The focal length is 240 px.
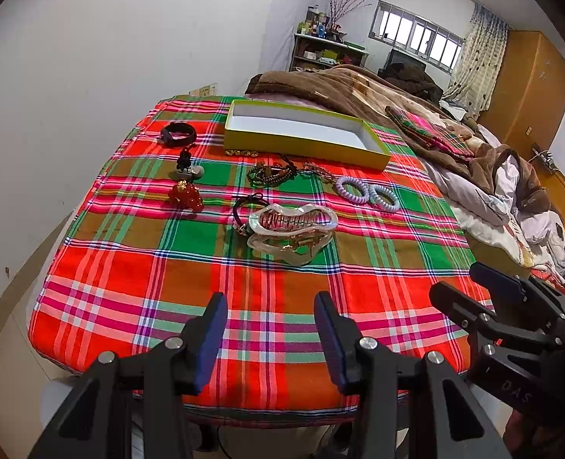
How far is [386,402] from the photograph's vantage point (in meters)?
0.048

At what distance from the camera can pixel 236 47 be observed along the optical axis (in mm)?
1184

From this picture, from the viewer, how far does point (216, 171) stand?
29.7 cm

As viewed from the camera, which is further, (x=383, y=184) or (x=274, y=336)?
(x=383, y=184)

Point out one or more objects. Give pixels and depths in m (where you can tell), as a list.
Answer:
- red charm (186, 196): 0.233 m
- thin gold chain (241, 152)
- small pendant (187, 166): 0.275 m
- black band (178, 134)
- white wall (81, 68)
- beaded bracelet (271, 174)

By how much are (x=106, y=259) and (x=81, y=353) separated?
0.096 meters

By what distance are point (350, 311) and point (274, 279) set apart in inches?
2.97

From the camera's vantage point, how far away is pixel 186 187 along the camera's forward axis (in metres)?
0.233

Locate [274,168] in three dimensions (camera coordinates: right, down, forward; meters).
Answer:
(-0.010, -0.082, 0.310)

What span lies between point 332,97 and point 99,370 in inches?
29.59

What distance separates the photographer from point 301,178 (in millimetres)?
320

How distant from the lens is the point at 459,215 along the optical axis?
23.02 inches

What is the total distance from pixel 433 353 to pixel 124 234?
0.264 metres

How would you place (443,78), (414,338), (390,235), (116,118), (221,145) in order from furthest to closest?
1. (443,78)
2. (116,118)
3. (221,145)
4. (390,235)
5. (414,338)

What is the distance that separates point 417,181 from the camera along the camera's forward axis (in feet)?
1.284

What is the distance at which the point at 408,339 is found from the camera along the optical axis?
187mm

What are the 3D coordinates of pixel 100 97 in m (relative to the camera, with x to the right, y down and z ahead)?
(-0.670, -0.505, 0.580)

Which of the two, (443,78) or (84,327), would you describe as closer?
(84,327)
